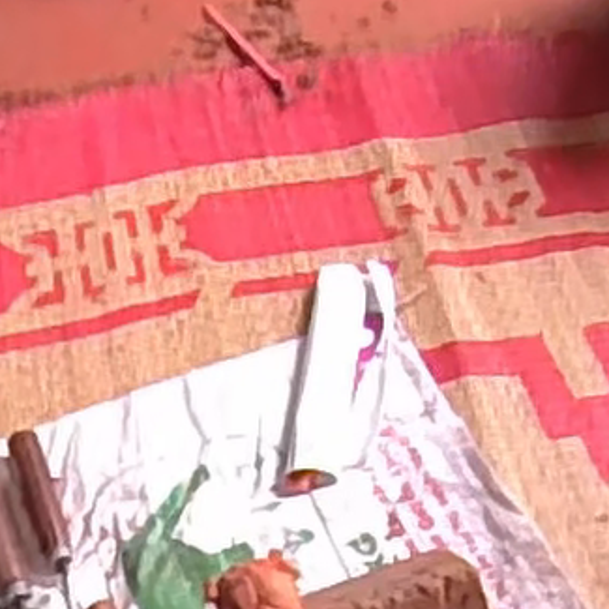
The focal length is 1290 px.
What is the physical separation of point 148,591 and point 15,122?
514 mm

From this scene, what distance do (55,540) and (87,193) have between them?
35.1 centimetres

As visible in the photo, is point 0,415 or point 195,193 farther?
point 195,193

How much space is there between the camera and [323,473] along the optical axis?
0.876 metres

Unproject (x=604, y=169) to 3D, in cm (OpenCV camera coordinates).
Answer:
(25.1, -11.3, 107.4)

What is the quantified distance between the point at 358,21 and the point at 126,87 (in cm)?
22.5

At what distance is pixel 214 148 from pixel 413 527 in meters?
0.433

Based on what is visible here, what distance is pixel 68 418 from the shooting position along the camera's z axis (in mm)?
948

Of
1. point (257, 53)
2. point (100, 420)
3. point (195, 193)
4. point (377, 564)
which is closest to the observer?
point (377, 564)

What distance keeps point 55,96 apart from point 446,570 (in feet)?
2.091

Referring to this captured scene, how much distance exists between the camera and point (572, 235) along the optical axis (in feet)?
3.370

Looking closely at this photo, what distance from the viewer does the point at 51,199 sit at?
1119 mm

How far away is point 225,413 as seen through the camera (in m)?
0.941

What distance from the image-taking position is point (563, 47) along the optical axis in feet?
3.854

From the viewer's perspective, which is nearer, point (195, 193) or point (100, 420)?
point (100, 420)

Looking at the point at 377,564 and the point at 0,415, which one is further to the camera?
the point at 0,415

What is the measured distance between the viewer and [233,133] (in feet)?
3.809

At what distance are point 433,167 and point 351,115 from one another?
0.345ft

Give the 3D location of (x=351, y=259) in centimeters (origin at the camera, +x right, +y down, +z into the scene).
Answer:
(3.7, -3.5, 102.5)

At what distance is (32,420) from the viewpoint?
3.143 feet

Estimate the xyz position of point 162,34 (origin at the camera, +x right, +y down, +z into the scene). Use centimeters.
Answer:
(-13.0, -25.1, 126.2)

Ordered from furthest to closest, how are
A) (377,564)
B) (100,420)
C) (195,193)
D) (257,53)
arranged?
1. (257,53)
2. (195,193)
3. (100,420)
4. (377,564)

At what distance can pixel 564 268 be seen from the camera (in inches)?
39.58
